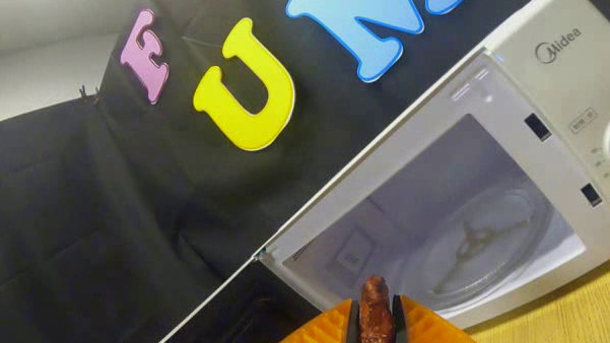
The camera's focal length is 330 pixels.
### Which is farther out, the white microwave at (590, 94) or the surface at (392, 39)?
surface at (392, 39)

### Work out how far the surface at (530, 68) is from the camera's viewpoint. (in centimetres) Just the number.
14.2

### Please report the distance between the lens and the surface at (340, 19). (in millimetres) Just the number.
628

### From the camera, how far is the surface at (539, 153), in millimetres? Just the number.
160

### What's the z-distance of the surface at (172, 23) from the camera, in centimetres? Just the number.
90.8

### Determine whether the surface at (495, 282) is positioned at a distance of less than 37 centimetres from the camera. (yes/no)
yes

